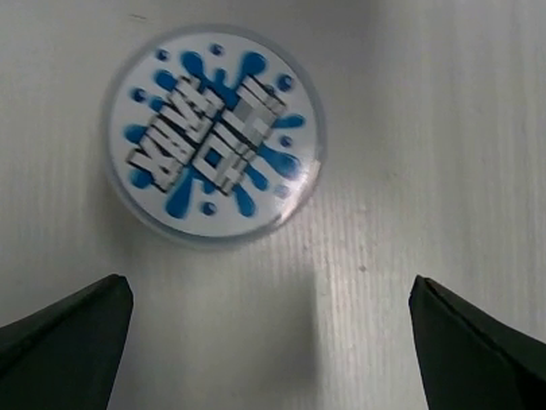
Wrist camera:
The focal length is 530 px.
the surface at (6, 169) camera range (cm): 21.0
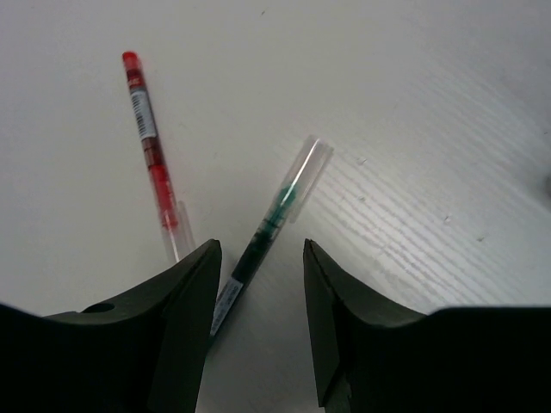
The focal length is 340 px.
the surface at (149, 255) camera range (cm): 18.8
